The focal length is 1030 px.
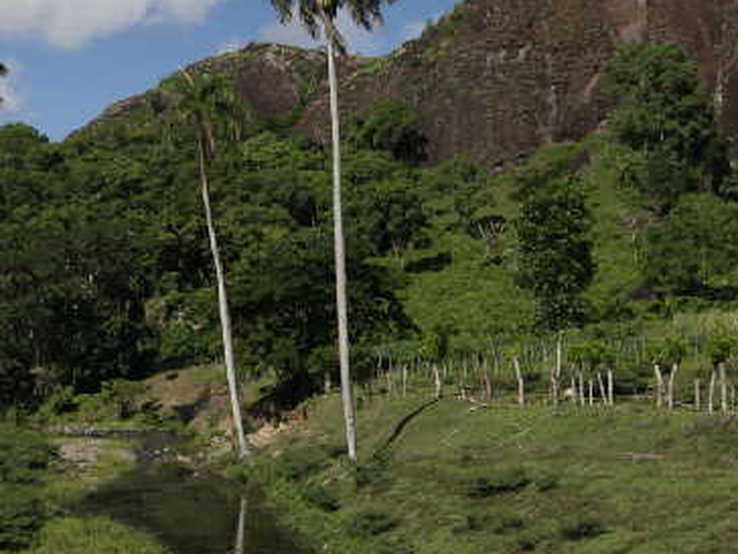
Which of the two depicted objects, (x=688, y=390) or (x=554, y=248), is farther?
(x=554, y=248)

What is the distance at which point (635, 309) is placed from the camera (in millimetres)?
67824

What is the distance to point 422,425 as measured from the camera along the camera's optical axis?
44.5 m

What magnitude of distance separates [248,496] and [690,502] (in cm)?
2140

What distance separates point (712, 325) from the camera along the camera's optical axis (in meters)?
54.6

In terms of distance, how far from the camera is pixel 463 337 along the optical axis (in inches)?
2411

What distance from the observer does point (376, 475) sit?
1449 inches

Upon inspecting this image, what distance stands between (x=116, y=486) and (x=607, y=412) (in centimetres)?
2209

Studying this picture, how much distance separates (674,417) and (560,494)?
308 inches

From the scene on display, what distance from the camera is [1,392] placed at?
7876 cm

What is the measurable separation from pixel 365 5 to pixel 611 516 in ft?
74.6

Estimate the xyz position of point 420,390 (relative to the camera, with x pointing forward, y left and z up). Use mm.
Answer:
(51755, -2567, -5648)

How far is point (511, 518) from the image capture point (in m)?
28.6

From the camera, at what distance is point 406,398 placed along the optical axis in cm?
5016

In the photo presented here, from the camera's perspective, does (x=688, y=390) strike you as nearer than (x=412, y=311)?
Yes

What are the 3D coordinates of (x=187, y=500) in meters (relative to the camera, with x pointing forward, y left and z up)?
(42.46, 7.44, -9.11)

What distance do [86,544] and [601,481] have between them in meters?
16.0

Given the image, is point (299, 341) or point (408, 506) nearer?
point (408, 506)

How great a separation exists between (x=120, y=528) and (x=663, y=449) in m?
18.0

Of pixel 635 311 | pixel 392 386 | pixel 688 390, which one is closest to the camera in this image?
pixel 688 390

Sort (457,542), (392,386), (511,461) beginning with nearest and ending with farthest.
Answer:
(457,542) → (511,461) → (392,386)

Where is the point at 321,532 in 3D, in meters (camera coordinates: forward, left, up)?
(34.03, 1.57, -8.34)

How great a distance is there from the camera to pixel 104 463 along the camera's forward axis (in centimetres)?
5159
